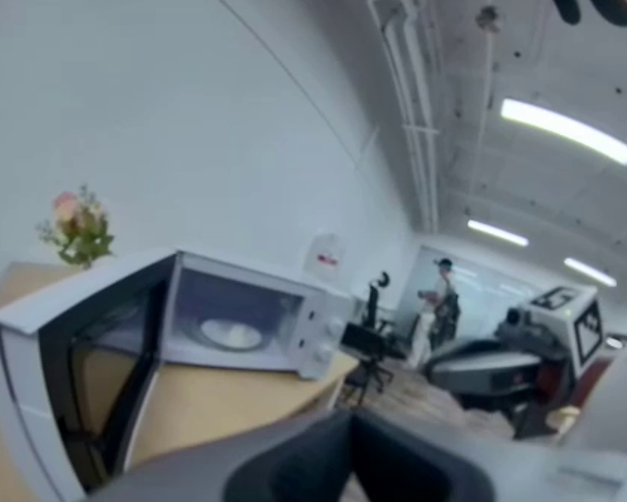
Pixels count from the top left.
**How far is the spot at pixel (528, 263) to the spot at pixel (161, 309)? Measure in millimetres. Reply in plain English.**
The spot at pixel (528, 263) and the spot at pixel (161, 309) are 5821 mm apart.

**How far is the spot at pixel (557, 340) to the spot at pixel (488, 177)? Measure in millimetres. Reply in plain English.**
The spot at pixel (557, 340) and the spot at pixel (488, 177) are 4645 mm apart.

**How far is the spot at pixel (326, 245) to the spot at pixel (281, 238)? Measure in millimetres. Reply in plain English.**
The spot at pixel (326, 245) and the spot at pixel (281, 238) are 507 mm apart.

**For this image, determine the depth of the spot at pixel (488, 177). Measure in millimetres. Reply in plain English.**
The spot at pixel (488, 177) lies at roughly 3373 mm from the camera.

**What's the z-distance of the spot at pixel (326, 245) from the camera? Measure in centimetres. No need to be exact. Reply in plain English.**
In camera coordinates, the spot at pixel (326, 245) has a depth of 207 cm.

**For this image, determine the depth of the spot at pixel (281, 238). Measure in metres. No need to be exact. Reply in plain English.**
The spot at pixel (281, 238) sits 1.71 m from the camera.

